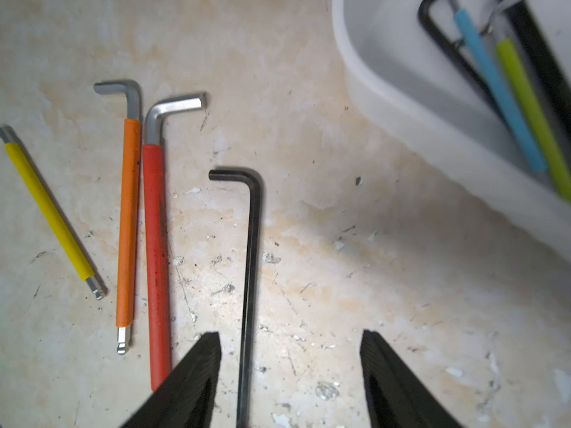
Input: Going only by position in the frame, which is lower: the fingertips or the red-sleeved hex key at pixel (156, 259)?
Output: The fingertips.
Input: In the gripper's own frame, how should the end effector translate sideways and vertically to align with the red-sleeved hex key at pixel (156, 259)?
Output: Left by 3.7 inches / down by 1.0 inches.
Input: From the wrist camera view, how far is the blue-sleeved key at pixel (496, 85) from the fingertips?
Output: Approx. 7.7 inches.
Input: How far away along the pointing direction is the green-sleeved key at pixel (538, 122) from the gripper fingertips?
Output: Approx. 3.7 inches.
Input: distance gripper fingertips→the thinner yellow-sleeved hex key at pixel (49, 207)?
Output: Approx. 9.2 inches.
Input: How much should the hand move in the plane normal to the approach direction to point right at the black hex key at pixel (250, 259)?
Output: Left by 0.8 inches / down by 0.9 inches.
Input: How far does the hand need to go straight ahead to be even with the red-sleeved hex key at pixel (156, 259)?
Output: Approx. 3.4 inches.
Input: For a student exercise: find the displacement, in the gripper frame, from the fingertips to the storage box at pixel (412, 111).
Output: Right by 2.5 inches / up by 3.0 inches / forward by 2.5 inches.
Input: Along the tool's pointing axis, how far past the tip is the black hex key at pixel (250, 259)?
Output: Approx. 3.3 inches.
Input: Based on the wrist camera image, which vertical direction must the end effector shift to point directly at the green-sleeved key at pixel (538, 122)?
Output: Up.
